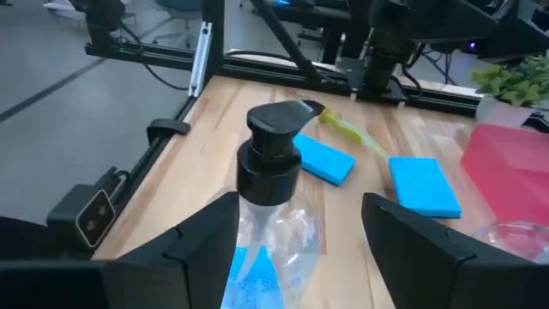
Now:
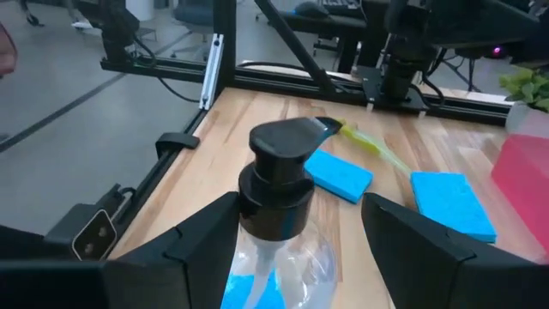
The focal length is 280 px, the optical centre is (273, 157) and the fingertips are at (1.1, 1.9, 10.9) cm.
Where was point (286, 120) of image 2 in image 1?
[277, 103]
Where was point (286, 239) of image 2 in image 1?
[278, 205]
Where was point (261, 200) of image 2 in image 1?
[256, 170]
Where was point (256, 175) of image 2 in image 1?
[252, 149]
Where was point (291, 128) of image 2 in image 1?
[281, 109]
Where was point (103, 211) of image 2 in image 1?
[103, 191]
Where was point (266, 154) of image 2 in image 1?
[260, 130]
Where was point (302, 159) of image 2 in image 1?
[291, 135]
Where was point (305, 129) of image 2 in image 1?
[294, 110]
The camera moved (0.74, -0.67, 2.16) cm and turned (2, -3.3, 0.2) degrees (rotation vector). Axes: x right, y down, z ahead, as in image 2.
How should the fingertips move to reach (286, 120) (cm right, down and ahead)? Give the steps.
In image 1: (277, 103)
Lens distortion: small
Corrected for the turn = (277, 103) rotated by (-2, 3.3, -0.2) degrees = (293, 113)
Disparity in x = 293 - 286 = 7 px, too small to triangulate
Depth by eye ≈ 10.9 cm
Right of the camera = (x - centre x) · depth / focal length = (286 - 273) · 10.9 / 280 = 0.5 cm
Down from the camera = (y - centre y) · depth / focal length = (120 - 157) · 10.9 / 280 = -1.4 cm
Offset = (right, down, depth) - fingertips = (0.5, -1.4, 10.9) - (1.1, 1.9, 10.9) = (-0.6, -3.3, 0.0) cm
Would the fingertips close on that exact spot? no
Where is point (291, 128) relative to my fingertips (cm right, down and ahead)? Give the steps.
In image 1: (281, 109)
Lens distortion: small
Corrected for the turn = (281, 109) rotated by (-2, 3.3, -0.2) degrees = (297, 119)
Disparity in y = 119 - 128 = -9 px, too small to triangulate
Depth by eye ≈ 10.5 cm
Right of the camera = (x - centre x) · depth / focal length = (291 - 273) · 10.5 / 280 = 0.7 cm
Down from the camera = (y - centre y) · depth / focal length = (128 - 157) · 10.5 / 280 = -1.1 cm
Offset = (right, down, depth) - fingertips = (0.7, -1.1, 10.5) - (1.1, 1.9, 10.9) = (-0.4, -3.0, -0.4) cm
Would the fingertips close on that exact spot? no
